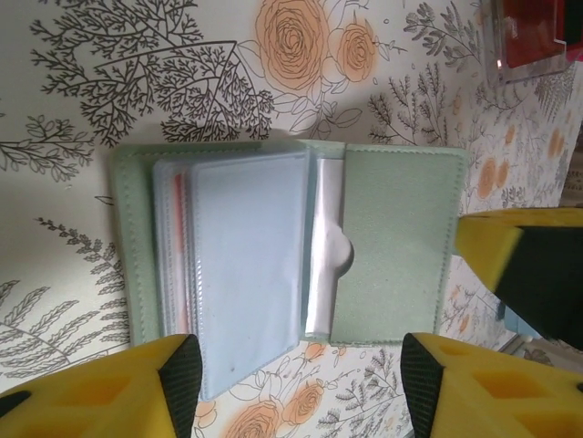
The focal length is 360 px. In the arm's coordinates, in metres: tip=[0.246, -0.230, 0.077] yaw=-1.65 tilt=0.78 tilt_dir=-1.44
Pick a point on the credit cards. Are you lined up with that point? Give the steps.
Credit cards: at (179, 228)
Going straight down, the gripper lands at: (204, 286)
Error right in the image ~ -0.006 m
Error up in the image ~ 0.024 m
Image right, in the arm's axes = (cos(yaw), sin(yaw)) = (cos(-1.65), sin(-1.65)) = (-0.079, -0.997)
Image up, in the arm's axes = (-sin(yaw), cos(yaw)) = (0.997, -0.079)
Move = error right * image right + error up * image up = -0.006 * (-0.079, -0.997) + 0.024 * (0.997, -0.079) = (0.024, 0.004) m
Goal = tip + move = (0.246, -0.230) + (0.024, 0.004) = (0.270, -0.226) m
Distance to move = sqrt(0.024**2 + 0.004**2) = 0.024 m
Lined up (within 0.02 m)? 0.024 >= 0.02, so no
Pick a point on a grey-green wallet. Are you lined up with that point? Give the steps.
Grey-green wallet: at (401, 237)
Going straight down, the gripper lands at: (204, 286)
Error right in the image ~ 0.090 m
Error up in the image ~ 0.001 m
Image right, in the arm's axes = (cos(yaw), sin(yaw)) = (cos(-1.65), sin(-1.65)) = (-0.079, -0.997)
Image up, in the arm's axes = (-sin(yaw), cos(yaw)) = (0.997, -0.079)
Move = error right * image right + error up * image up = 0.090 * (-0.079, -0.997) + 0.001 * (0.997, -0.079) = (-0.006, -0.090) m
Goal = tip + move = (0.246, -0.230) + (-0.006, -0.090) = (0.240, -0.320) m
Distance to move = sqrt((-0.006)**2 + (-0.090)**2) = 0.090 m
Lined up (within 0.02 m)? 0.090 >= 0.02, so no
